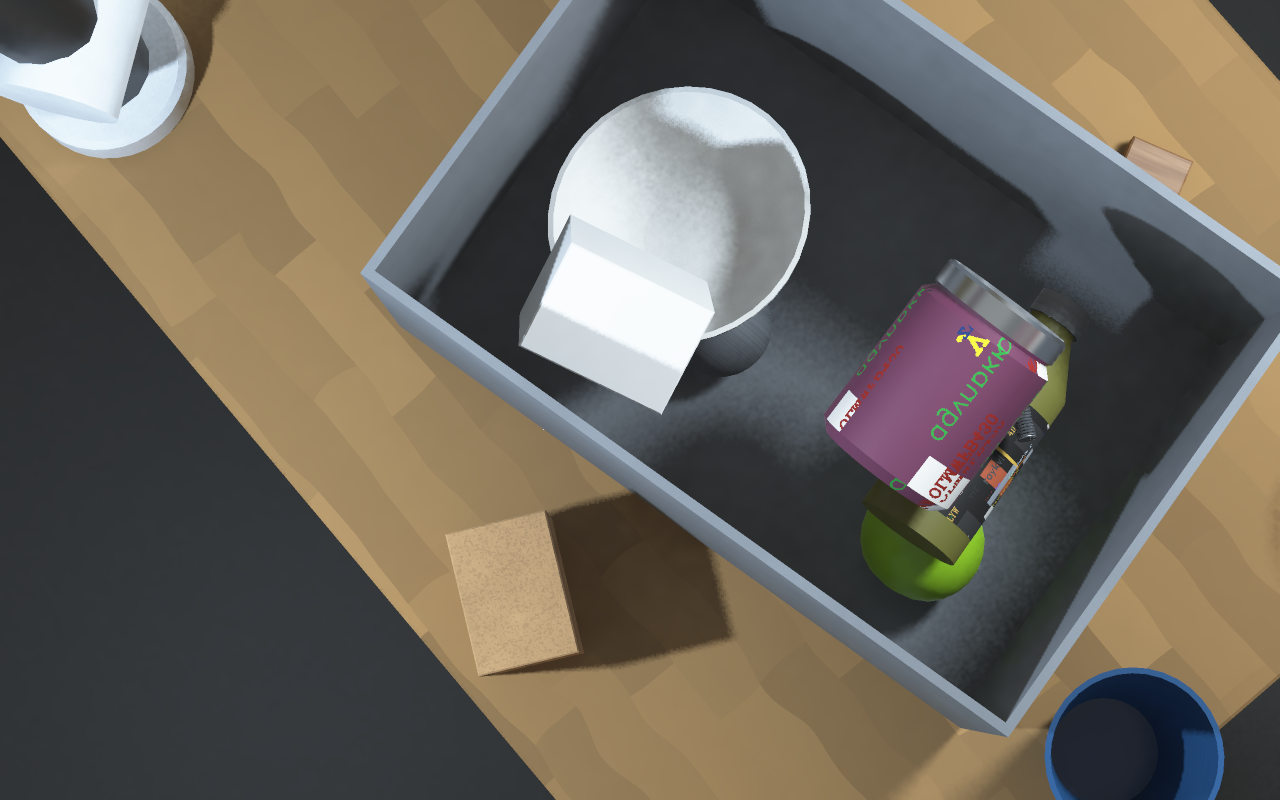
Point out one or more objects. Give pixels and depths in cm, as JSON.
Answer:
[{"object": "cup", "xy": [1134, 740], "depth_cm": 161.1}, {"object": "jar", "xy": [943, 387], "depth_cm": 142.4}]

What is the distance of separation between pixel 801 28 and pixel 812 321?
162 millimetres

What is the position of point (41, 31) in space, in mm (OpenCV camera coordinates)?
(-297, -183, 1466)

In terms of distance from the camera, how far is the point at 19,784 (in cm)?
238.3

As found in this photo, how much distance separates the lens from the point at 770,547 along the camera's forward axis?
162.3 cm

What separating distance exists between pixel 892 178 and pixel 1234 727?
0.90 m

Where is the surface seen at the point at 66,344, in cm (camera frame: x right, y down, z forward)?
(-46.9, -4.5, 241.5)

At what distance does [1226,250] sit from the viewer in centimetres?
143.4

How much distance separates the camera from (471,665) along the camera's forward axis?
162.1 cm

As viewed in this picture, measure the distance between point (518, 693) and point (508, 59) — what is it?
0.35 meters

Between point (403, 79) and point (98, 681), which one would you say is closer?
point (403, 79)

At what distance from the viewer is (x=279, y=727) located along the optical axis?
2385mm

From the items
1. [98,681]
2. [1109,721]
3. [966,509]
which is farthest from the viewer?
[98,681]

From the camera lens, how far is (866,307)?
5.363ft

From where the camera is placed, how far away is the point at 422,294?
1.60 meters

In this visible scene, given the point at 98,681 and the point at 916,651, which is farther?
the point at 98,681

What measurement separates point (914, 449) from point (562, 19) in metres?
0.27

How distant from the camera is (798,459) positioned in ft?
5.34
